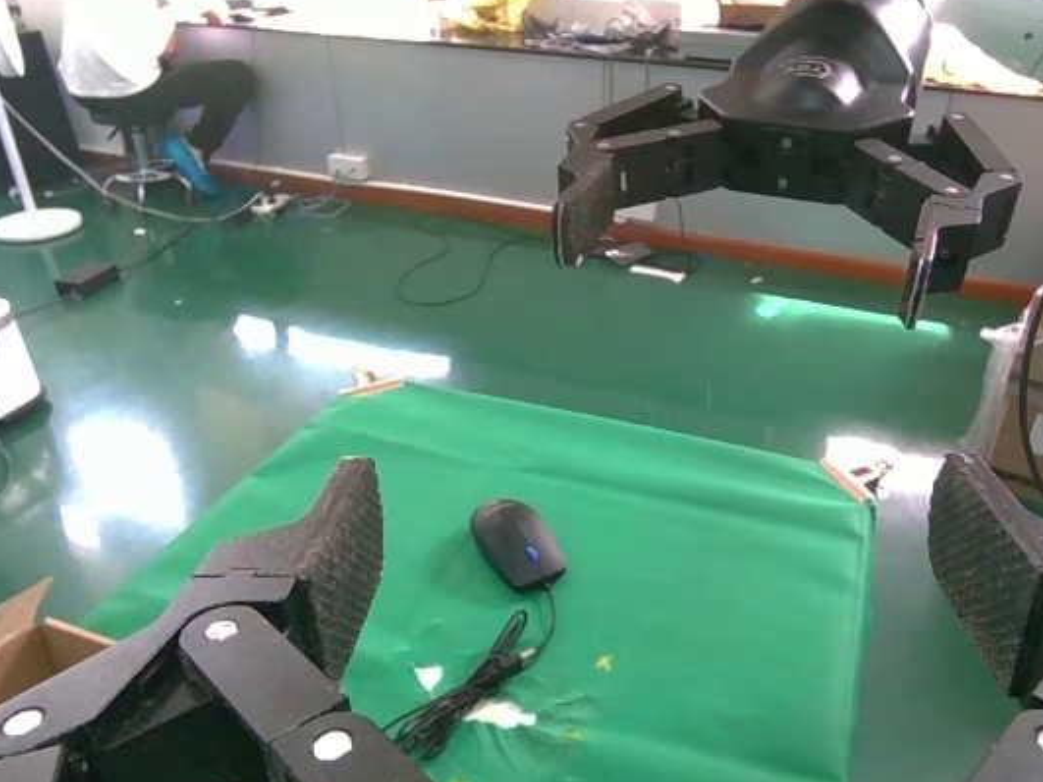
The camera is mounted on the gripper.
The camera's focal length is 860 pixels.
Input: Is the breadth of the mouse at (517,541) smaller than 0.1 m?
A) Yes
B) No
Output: A) Yes
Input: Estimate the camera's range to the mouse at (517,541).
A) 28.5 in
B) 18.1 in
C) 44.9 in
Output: A) 28.5 in
